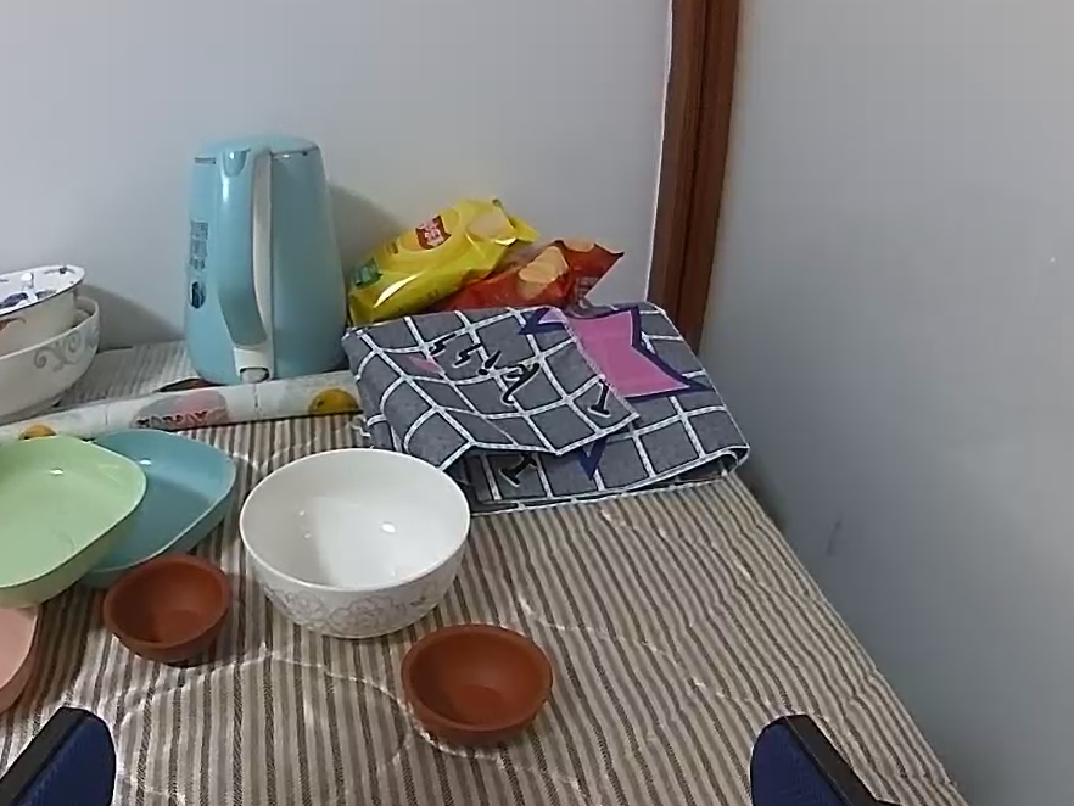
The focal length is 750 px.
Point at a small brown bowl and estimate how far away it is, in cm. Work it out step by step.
Pixel: (476, 681)
Opposite edges: (403, 685), (551, 685)
Size in the image = 551 − 403 = 148 px
Real size ≈ 7.1 cm
Distance = focal length × real size / size in the image = 750 × 7.1 / 148 = 36.0 cm
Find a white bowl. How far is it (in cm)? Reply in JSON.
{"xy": [354, 537], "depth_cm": 44.0}
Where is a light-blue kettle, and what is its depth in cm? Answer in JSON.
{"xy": [267, 274], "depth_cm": 55.9}
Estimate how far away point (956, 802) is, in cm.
30.3
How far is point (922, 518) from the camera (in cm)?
47.3
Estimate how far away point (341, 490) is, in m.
0.444
